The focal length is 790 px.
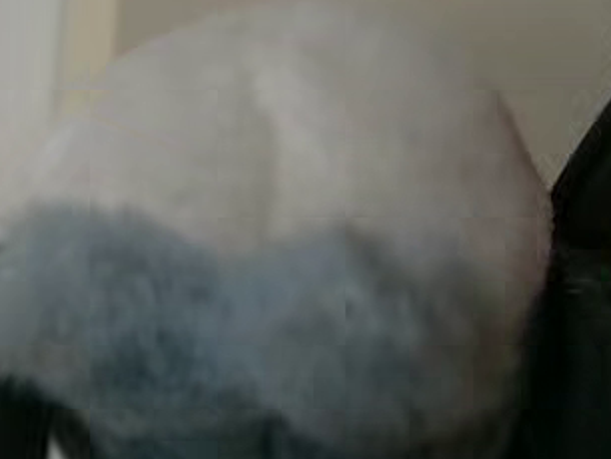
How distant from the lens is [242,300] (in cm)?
6.8

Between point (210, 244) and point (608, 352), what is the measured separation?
0.038 meters

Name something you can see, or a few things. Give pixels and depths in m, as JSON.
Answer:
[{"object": "white fuzzy ball", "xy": [268, 288], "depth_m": 0.068}]

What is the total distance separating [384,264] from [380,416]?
1.4cm

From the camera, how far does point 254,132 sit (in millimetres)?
73

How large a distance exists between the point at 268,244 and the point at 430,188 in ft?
0.051

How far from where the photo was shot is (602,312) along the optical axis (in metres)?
0.077

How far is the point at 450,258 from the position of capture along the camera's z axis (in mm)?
72

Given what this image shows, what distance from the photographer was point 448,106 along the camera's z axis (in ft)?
0.263

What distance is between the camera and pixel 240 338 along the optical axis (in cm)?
6.8

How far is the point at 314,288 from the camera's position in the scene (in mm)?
68

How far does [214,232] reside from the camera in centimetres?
6.8

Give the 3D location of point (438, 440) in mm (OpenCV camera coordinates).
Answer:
(12, 19, 76)

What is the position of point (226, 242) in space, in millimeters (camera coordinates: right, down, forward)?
(-7, 1, 68)
